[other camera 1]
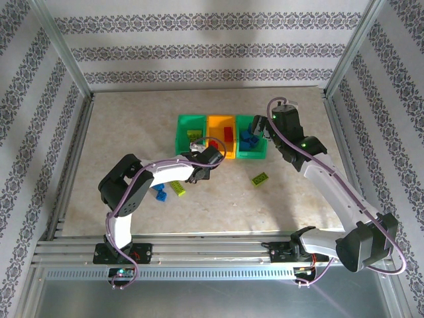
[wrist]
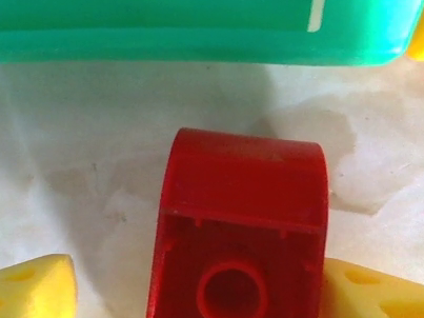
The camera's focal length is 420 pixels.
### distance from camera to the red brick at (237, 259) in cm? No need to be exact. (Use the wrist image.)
Approximately 8 cm.

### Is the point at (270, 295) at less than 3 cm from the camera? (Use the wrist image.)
No.

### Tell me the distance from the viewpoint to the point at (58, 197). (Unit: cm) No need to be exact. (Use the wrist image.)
Approximately 11 cm.

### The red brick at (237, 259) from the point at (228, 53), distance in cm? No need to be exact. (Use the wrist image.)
Approximately 4 cm.

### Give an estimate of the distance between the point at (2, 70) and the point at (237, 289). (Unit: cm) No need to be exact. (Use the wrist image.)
Approximately 8 cm.

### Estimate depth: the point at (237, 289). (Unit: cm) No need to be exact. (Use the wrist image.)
Approximately 8 cm.

